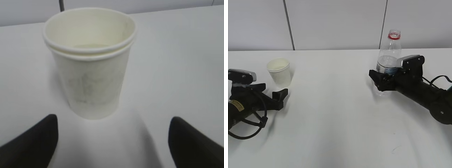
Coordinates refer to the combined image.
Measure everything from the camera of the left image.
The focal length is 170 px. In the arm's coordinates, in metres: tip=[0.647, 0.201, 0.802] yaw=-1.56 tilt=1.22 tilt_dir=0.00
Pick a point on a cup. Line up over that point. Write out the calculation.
Cup: pixel (91, 70)
Going straight down, the gripper lands at: (113, 147)
Gap right in the picture ~ -0.018 m
Gap up in the picture ~ 0.018 m
Picture right, in the arm's axes = (cos(yaw), sin(yaw)) = (cos(-1.56), sin(-1.56)) = (0.011, -1.000)
Picture up, in the arm's axes = (-sin(yaw), cos(yaw)) = (1.000, 0.011)
Move = gap right * picture right + gap up * picture up = -0.018 * (0.011, -1.000) + 0.018 * (1.000, 0.011) = (0.018, 0.018) m
Goal = tip + move = (0.647, 0.201) + (0.018, 0.018) = (0.665, 0.219) m
Length of the move = sqrt(0.018**2 + 0.018**2) = 0.025 m
Lined up before the move (within 0.02 m)? 0.025 >= 0.02, so no
